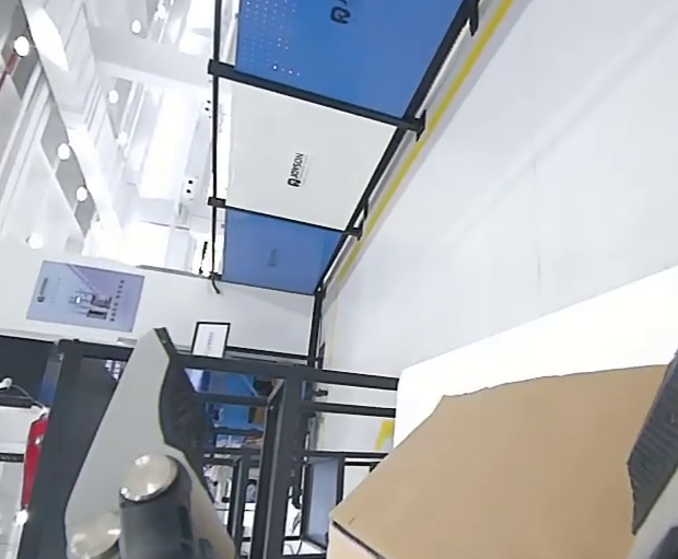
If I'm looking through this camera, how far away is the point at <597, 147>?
approximately 134 centimetres

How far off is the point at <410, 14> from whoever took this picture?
approximately 236 centimetres

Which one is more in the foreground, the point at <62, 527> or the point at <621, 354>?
the point at <621, 354>

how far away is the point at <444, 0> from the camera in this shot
approximately 228 centimetres

